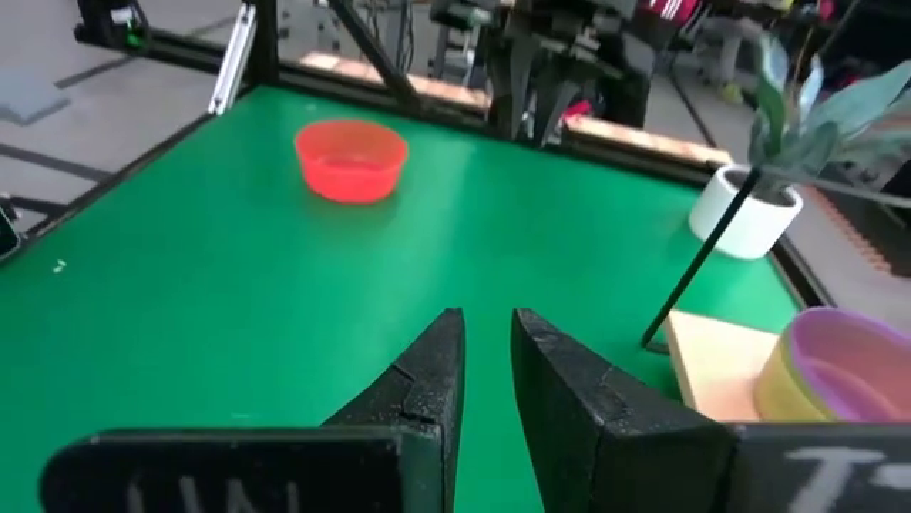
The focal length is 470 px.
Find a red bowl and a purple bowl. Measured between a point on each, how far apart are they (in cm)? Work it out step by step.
Red bowl: pixel (352, 151), depth ≈ 52.0 cm
Purple bowl: pixel (849, 354), depth ≈ 30.2 cm
Gap in the image plane ≈ 41.6 cm
Depth gap = 52.0 - 30.2 = 21.8 cm
Total distance = √(gap in the image plane² + depth gap²) = √(41.6² + 21.8²) = 47.0 cm
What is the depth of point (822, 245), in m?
1.993
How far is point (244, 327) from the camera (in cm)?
33.1
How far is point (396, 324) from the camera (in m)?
0.359
